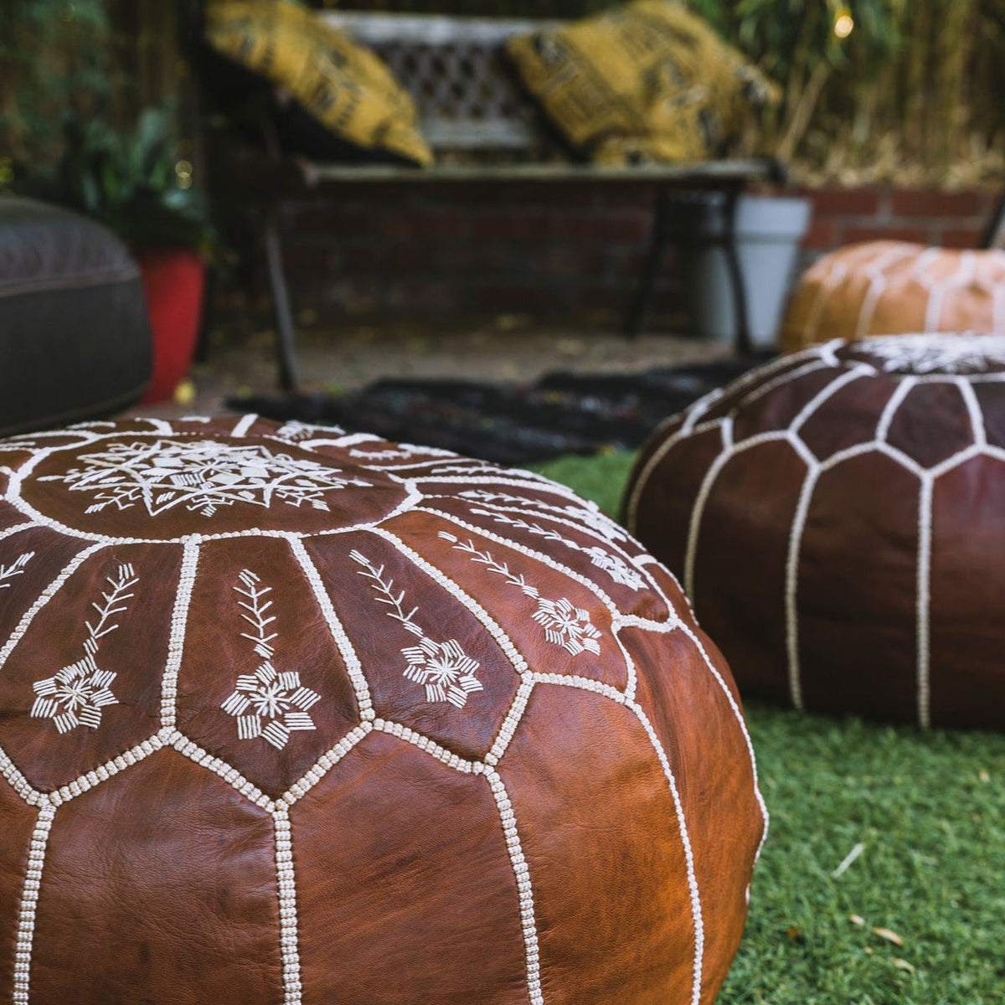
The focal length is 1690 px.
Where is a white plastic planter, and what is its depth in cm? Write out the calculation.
Location: (755, 265)
Opposite edges: (713, 338), (774, 198)
Size in pixels = sqrt((774 - 713)^2 + (338 - 198)^2) = 153 px
True size: about 40.0 cm
Depth = focal length * true size / size in pixels = 1690 * 40.0 / 153 = 441.8 cm
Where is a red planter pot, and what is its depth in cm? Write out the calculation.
Location: (171, 312)
Opposite edges: (169, 397), (172, 248)
Size in pixels = sqrt((172 - 169)^2 + (397 - 248)^2) = 149 px
True size: about 30.6 cm
Depth = focal length * true size / size in pixels = 1690 * 30.6 / 149 = 347.1 cm
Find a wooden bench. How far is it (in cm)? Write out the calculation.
Location: (493, 147)
Opposite edges: (265, 124), (779, 180)
Size in pixels = sqrt((779 - 265)^2 + (180 - 124)^2) = 517 px
True size: about 129.6 cm
Depth = focal length * true size / size in pixels = 1690 * 129.6 / 517 = 423.6 cm
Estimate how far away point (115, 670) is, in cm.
192.6
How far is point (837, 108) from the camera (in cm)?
462.0
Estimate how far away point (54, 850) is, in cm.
189.8
